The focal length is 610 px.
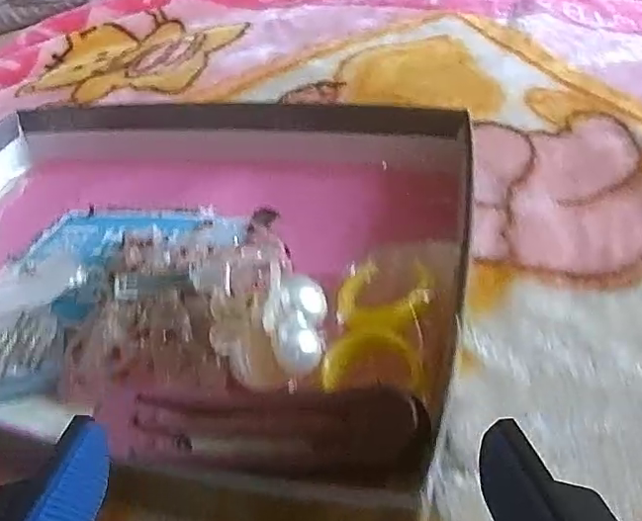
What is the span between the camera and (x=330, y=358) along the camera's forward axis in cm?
20.8

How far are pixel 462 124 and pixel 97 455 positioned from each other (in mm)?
264

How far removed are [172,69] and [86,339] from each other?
13.06 inches

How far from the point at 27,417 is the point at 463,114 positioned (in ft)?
0.84

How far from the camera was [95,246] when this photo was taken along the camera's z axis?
29.8 cm

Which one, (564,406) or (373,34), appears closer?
(564,406)

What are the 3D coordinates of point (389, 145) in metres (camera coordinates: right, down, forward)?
(0.038, -0.063, 0.331)

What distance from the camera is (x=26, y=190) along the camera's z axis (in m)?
0.36

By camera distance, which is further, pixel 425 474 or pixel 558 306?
pixel 558 306

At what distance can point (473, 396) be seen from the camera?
0.22 metres

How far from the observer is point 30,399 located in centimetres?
22.2

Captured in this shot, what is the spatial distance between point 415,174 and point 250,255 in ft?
0.41

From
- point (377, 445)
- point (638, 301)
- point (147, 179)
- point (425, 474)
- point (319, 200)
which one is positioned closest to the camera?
point (425, 474)

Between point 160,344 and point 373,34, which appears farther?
point 373,34

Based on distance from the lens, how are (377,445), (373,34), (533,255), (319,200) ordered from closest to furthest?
(377,445)
(533,255)
(319,200)
(373,34)

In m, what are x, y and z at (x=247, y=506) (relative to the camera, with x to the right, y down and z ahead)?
(-0.020, 0.069, 0.159)

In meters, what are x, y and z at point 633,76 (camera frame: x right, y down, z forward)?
(0.249, -0.146, 0.423)

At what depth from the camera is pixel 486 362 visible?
23.0 cm

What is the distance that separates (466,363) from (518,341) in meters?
0.03

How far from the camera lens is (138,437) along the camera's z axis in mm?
190

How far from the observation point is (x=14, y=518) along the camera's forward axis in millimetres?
77

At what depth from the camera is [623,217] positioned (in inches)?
11.36

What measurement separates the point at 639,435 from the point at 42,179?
36.5 centimetres
